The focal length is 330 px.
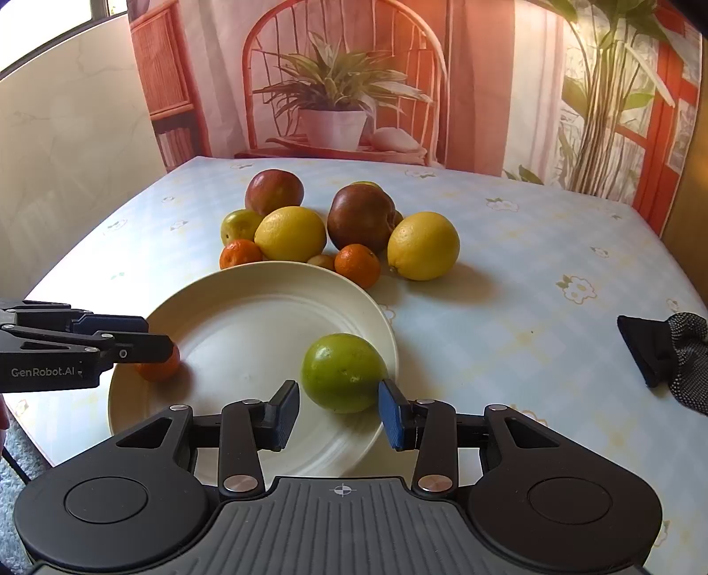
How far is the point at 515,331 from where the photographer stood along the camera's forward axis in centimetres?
23.0

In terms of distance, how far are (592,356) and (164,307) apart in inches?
13.62

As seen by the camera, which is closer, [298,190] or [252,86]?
[298,190]

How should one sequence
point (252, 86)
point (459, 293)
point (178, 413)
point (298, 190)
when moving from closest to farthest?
1. point (178, 413)
2. point (459, 293)
3. point (298, 190)
4. point (252, 86)

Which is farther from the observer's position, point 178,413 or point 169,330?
point 169,330

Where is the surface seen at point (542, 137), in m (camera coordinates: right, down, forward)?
(0.357, -0.303, 0.443)

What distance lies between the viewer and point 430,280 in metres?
0.268

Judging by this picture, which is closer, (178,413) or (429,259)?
(178,413)

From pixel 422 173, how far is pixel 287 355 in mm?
360

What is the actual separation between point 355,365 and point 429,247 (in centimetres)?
13.5

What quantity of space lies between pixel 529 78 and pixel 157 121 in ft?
2.779

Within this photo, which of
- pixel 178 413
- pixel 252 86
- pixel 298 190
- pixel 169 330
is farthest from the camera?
pixel 252 86

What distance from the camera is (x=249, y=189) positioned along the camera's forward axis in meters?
0.345

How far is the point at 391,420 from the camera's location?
0.107m

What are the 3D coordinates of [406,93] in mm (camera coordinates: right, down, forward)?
(116, -375, 477)

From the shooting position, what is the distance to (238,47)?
0.486 metres

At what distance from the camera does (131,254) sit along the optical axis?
14.08 inches

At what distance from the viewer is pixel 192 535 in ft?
0.137

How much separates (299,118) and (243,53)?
0.194 meters

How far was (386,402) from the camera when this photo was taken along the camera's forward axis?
0.391ft

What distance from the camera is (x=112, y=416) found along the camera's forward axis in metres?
0.167

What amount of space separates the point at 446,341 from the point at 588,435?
12.7 centimetres

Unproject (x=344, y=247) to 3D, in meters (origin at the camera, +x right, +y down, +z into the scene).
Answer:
(0.004, -0.052, 0.270)
